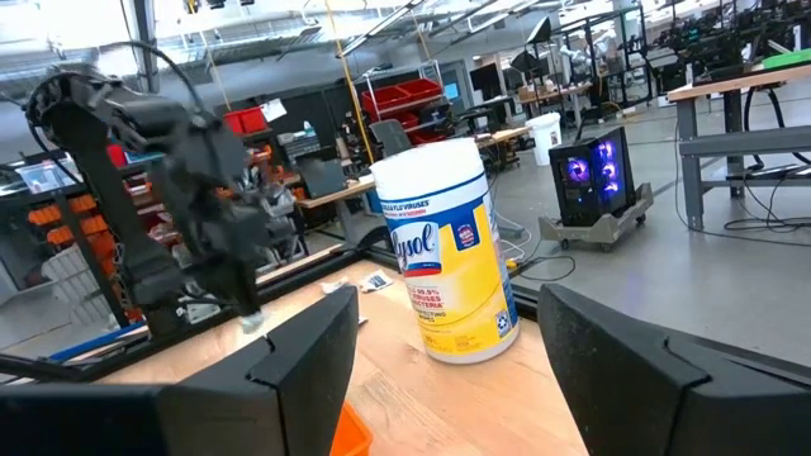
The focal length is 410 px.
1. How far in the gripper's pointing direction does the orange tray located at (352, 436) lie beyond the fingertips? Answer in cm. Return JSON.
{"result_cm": 12.0}
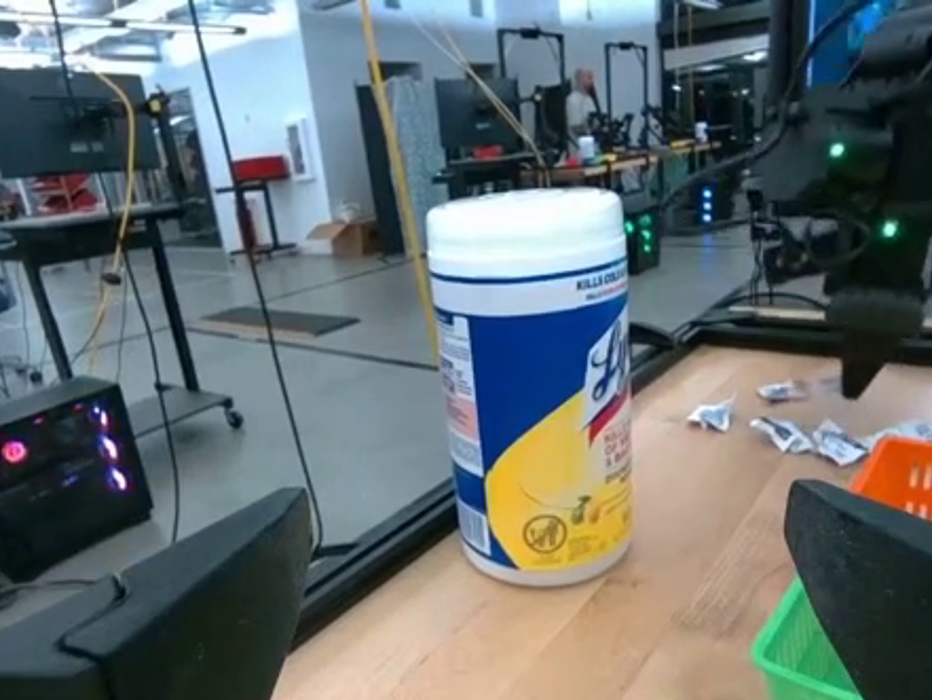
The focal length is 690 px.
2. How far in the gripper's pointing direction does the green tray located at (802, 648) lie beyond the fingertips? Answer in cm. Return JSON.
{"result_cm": 13.2}
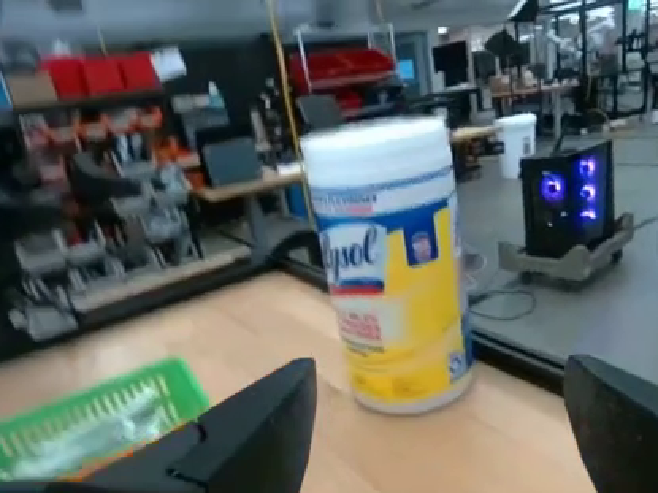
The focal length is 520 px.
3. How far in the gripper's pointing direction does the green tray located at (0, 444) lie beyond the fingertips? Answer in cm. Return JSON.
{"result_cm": 21.0}
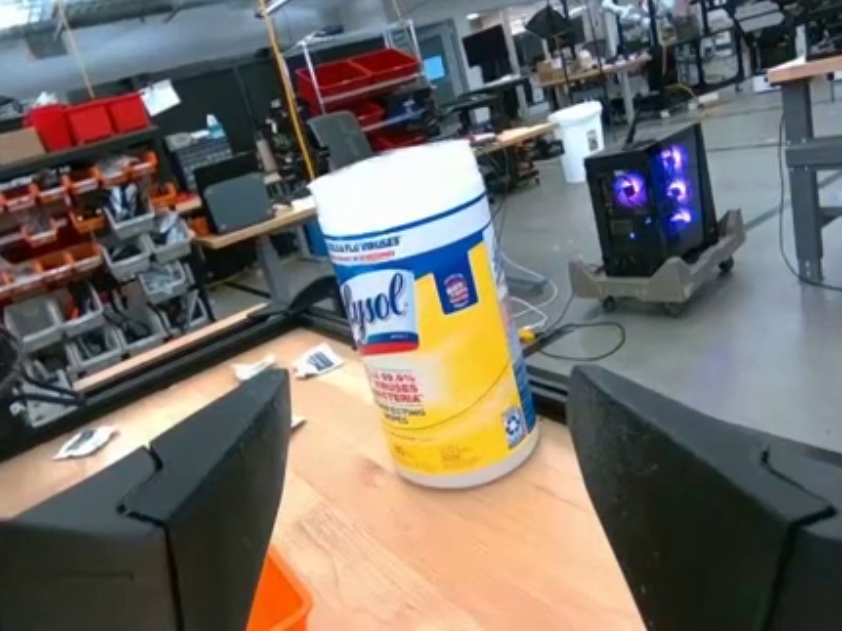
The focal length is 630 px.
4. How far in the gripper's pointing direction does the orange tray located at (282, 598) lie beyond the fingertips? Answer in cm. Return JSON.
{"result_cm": 12.1}
